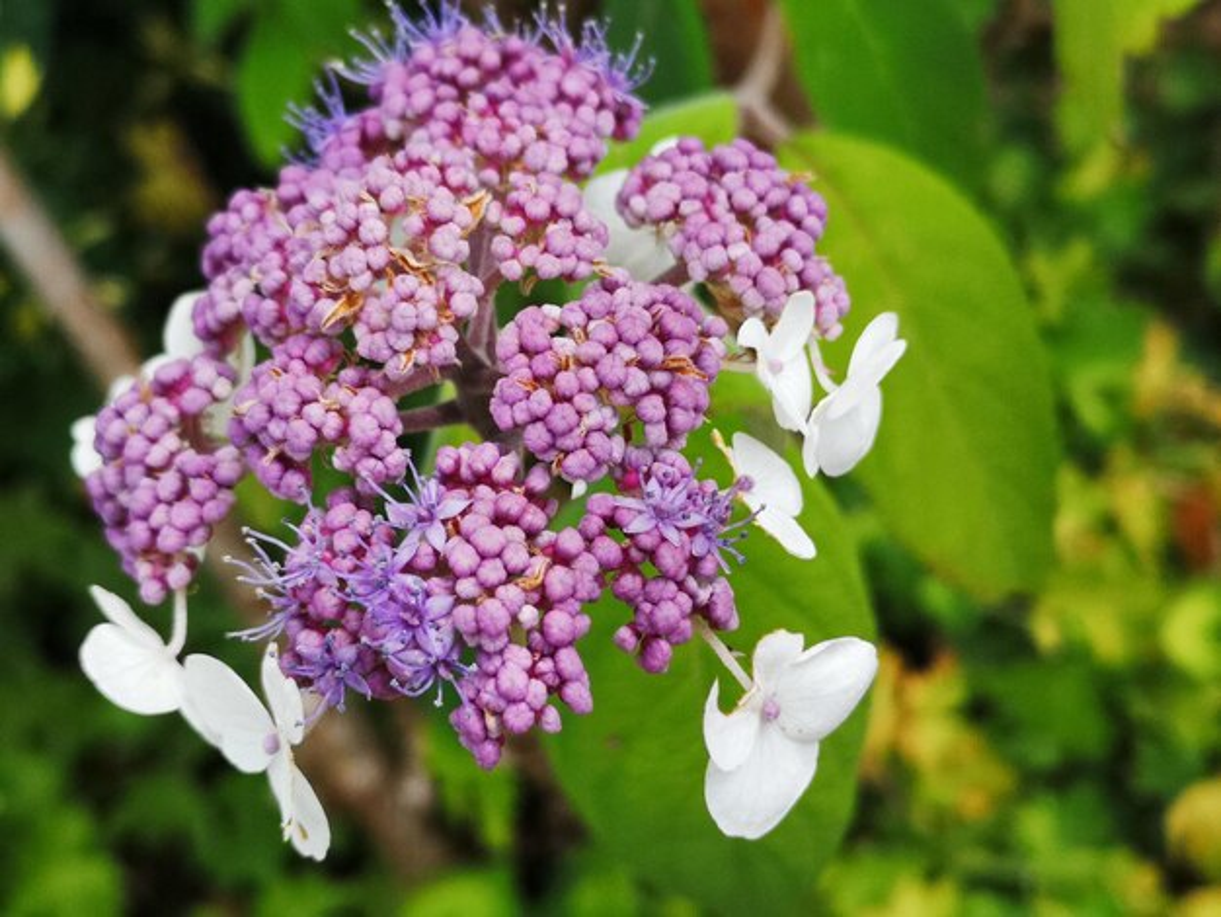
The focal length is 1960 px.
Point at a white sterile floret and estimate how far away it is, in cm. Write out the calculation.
Location: (262, 740)
Edge pixels: (209, 656), (324, 855)
Span in pixels = √((324 − 209)² + (855 − 656)²) = 230 px
Real span ≈ 2.7 cm
Depth = focal length × real span ÷ span in pixels = 1960 × 2.7 ÷ 230 = 23.0 cm
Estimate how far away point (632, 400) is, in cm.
23.2
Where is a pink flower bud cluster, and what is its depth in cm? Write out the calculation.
Location: (441, 596)
Edge pixels: (246, 580), (593, 599)
Span in pixels = √((593 − 246)² + (599 − 580)²) = 348 px
Real span ≈ 4.0 cm
Depth = focal length × real span ÷ span in pixels = 1960 × 4.0 ÷ 348 = 22.5 cm
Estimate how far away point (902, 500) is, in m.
0.30
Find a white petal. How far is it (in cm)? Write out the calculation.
Location: (231, 713)
Edge pixels: (192, 656), (266, 767)
Span in pixels = √((266 − 192)² + (767 − 656)²) = 133 px
Real span ≈ 1.6 cm
Depth = focal length × real span ÷ span in pixels = 1960 × 1.6 ÷ 133 = 23.6 cm
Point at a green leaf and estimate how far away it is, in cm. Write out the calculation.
Location: (946, 369)
Edge pixels: (868, 143), (1013, 588)
Span in pixels = √((1013 − 868)² + (588 − 143)²) = 468 px
Real span ≈ 7.2 cm
Depth = focal length × real span ÷ span in pixels = 1960 × 7.2 ÷ 468 = 30.2 cm
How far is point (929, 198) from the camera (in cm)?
30.0
